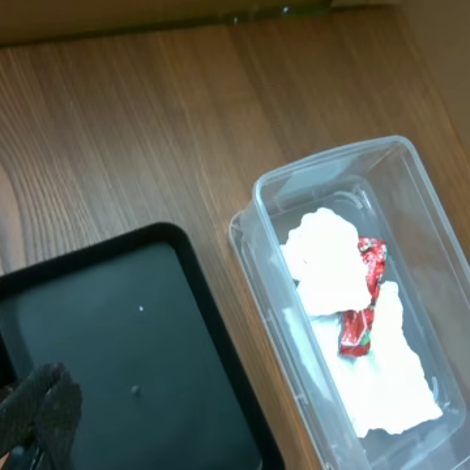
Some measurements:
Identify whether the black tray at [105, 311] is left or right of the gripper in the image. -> Left!
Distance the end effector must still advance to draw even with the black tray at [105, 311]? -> Around 0.252 m forward.
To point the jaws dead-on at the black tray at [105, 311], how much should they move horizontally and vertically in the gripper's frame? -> Shift 0.165 m left and 0.165 m down.
